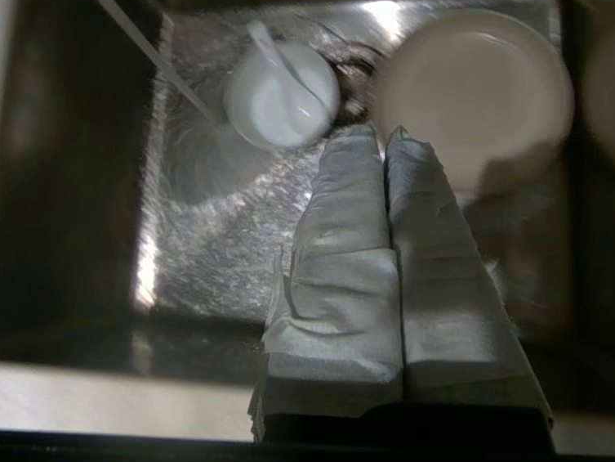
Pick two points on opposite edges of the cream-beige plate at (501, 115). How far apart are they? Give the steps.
Actual size: about 19.9 cm
Endpoints: (404, 42), (555, 156)
Size in the image = sqrt((555 - 404)^2 + (156 - 42)^2) = 189 px
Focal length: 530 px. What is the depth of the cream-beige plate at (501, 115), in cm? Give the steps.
Depth = focal length * actual size / size in the image = 530 * 19.9 / 189 = 55.8 cm
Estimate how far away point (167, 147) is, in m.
0.619
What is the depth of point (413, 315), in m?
0.076
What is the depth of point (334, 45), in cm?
60.4
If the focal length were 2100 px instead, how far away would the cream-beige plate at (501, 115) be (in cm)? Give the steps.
Depth = focal length * actual size / size in the image = 2100 * 19.9 / 189 = 221.1 cm
